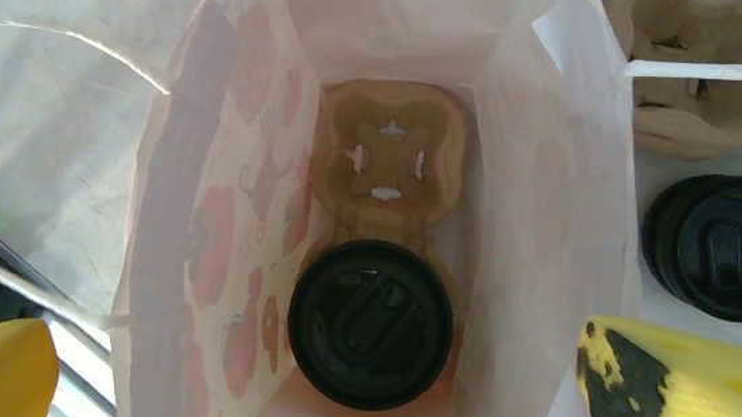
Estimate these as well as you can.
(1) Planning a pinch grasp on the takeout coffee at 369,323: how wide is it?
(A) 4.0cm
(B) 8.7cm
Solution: B
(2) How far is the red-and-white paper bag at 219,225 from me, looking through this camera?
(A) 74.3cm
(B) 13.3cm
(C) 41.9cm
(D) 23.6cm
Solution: D
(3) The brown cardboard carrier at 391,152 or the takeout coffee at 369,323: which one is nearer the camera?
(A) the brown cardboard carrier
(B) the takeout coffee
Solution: B
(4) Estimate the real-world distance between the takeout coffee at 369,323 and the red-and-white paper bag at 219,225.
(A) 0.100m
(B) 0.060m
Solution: A
